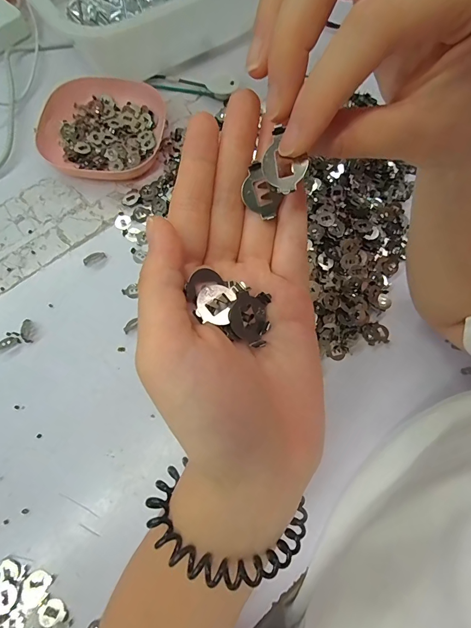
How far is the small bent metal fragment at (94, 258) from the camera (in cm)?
36.7
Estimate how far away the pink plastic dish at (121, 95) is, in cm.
41.1
